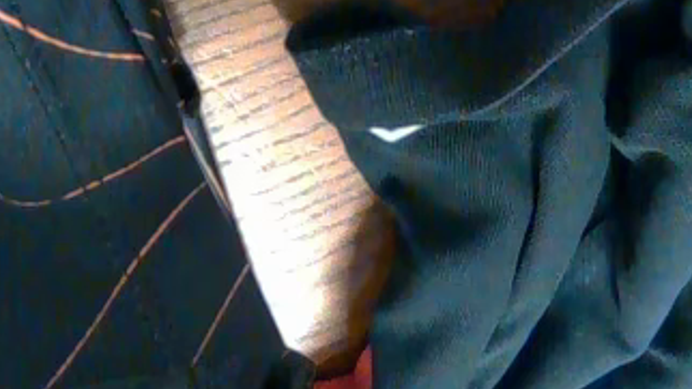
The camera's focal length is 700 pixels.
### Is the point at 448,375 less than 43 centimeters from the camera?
Yes

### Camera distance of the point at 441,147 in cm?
Roughly 16.3 centimeters

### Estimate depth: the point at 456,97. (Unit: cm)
Roughly 14.5 centimeters

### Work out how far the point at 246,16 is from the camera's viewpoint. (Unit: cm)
Roughly 15.3 centimeters

